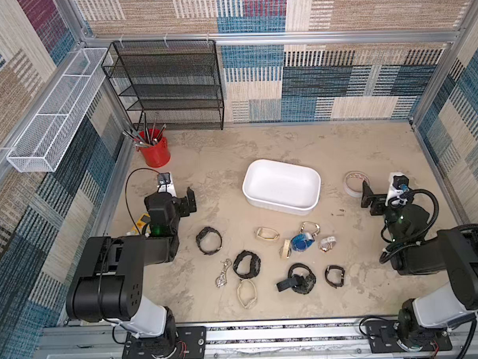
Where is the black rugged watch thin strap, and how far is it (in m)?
(209, 240), 0.923 m
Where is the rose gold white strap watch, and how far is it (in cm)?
(325, 245), 90.0 cm
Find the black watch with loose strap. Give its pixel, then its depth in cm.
(302, 280), 80.8 cm
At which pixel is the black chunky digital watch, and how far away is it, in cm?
(245, 265), 87.2 cm
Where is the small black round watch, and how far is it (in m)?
(334, 274), 0.858 m
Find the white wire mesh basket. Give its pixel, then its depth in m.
(42, 144), 0.718 m
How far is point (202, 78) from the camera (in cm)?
110.5
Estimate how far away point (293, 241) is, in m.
0.868
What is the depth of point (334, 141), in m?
1.187
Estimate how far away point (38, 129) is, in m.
0.725
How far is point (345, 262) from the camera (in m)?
0.882
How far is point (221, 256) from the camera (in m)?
0.895
